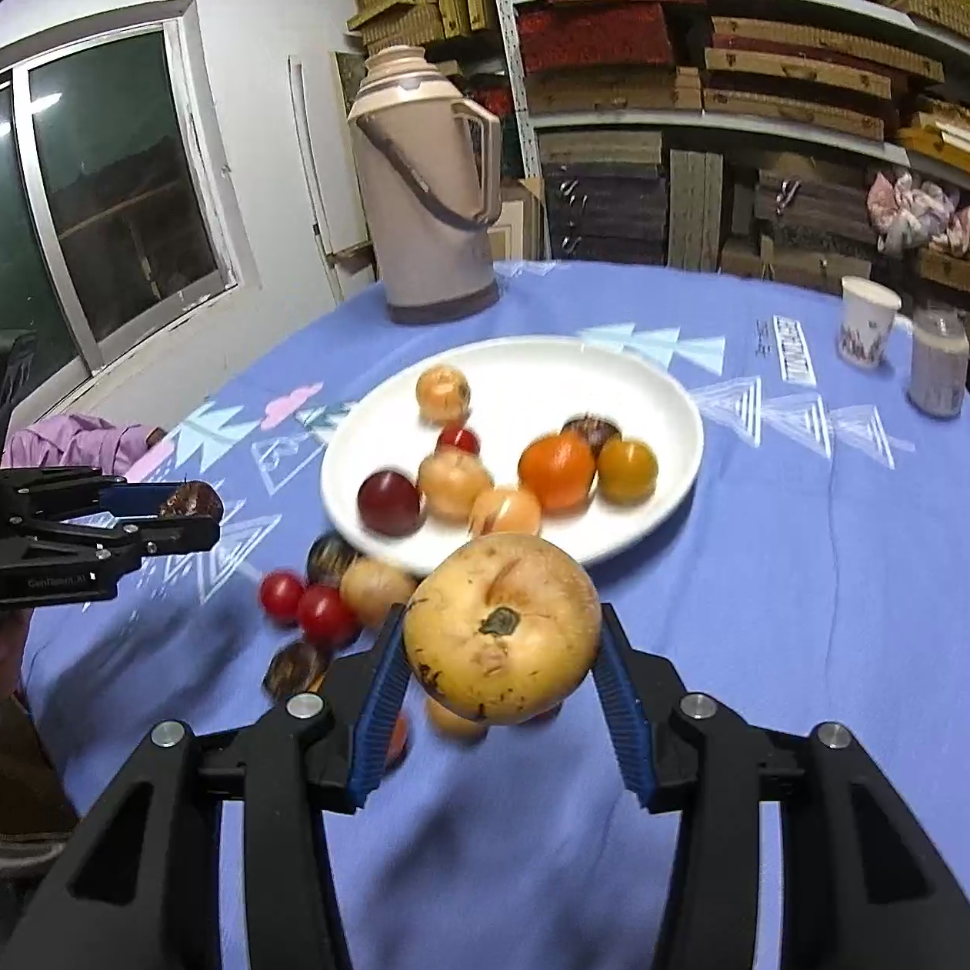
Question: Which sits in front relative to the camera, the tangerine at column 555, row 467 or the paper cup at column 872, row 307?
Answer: the tangerine

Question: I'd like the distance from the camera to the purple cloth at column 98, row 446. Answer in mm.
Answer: approx. 686 mm

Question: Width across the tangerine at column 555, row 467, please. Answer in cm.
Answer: approx. 4.1 cm

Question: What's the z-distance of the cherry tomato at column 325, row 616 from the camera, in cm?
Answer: approx. 22.7 cm

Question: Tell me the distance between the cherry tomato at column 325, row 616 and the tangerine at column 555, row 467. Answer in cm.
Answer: approx. 14.8 cm

